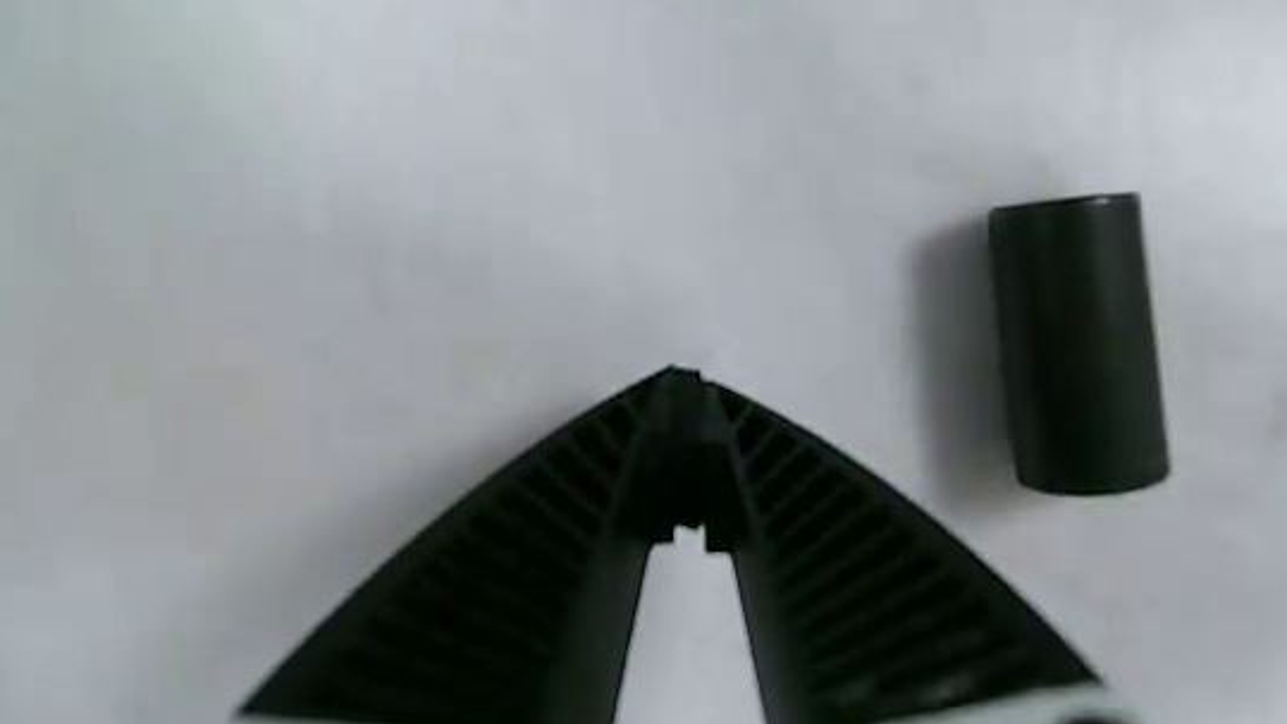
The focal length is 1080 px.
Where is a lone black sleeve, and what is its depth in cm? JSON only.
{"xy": [1080, 345], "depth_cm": 12.7}
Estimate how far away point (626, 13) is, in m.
0.136
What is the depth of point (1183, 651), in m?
0.144
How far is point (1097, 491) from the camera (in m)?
0.127
